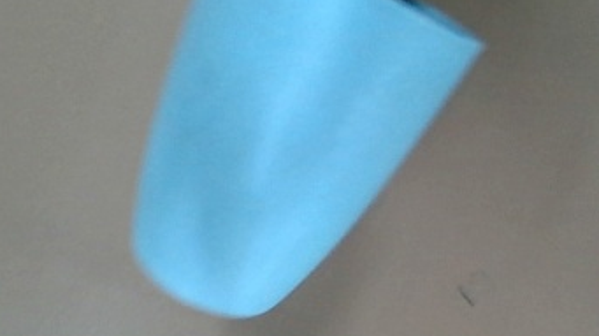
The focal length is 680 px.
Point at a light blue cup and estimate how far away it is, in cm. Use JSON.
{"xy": [311, 74], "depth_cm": 18.4}
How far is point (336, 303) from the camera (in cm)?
51.2
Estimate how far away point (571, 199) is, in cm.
50.6
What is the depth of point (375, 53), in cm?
18.3
